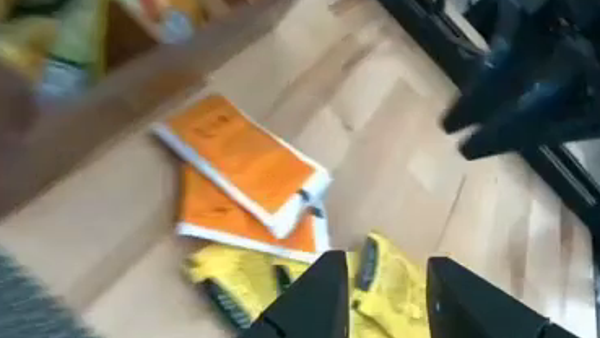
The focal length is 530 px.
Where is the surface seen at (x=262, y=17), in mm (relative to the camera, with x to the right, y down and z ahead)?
(-21, -87, 307)

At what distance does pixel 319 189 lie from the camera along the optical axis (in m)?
0.288

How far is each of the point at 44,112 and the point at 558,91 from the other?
212 mm

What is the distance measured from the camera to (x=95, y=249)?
212 millimetres

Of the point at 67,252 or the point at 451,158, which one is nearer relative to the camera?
the point at 67,252

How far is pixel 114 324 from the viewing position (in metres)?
0.200

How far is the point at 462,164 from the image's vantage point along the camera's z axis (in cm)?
44.5

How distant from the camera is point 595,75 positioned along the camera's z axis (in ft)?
0.732

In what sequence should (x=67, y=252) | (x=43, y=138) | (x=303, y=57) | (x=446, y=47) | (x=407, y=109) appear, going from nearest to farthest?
(x=43, y=138)
(x=67, y=252)
(x=303, y=57)
(x=407, y=109)
(x=446, y=47)

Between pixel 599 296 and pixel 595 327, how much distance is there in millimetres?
44

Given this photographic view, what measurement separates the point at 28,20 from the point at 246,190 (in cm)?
11.2

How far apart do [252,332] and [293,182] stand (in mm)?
207

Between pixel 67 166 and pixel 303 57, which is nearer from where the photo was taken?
pixel 67 166

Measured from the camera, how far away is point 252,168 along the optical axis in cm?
26.8

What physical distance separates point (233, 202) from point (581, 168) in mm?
474

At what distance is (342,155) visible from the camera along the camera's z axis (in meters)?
0.345

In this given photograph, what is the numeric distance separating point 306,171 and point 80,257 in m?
0.126

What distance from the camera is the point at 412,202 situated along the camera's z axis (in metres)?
0.365

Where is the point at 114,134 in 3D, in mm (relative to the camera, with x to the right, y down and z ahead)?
(-81, -15, 239)

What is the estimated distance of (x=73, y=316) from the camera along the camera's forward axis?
0.192m

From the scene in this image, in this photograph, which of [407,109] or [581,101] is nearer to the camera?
[581,101]

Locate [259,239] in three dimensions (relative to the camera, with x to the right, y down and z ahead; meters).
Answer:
(-0.019, 0.034, 0.251)

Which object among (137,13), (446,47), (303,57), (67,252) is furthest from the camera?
(446,47)
